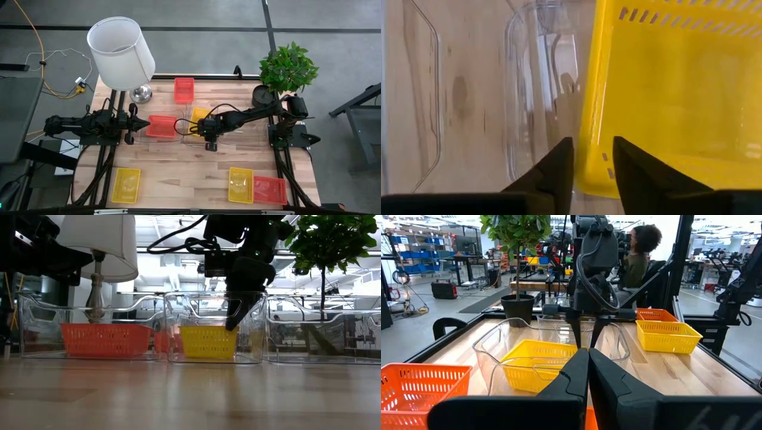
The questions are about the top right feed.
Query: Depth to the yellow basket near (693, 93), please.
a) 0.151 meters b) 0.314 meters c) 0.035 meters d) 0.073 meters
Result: a
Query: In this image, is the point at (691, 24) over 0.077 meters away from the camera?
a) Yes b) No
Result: a
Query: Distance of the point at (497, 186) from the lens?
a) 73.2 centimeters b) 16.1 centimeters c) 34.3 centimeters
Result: b
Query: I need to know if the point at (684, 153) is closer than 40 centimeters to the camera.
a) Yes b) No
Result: a
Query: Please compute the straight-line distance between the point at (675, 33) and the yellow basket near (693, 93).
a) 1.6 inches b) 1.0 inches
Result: a
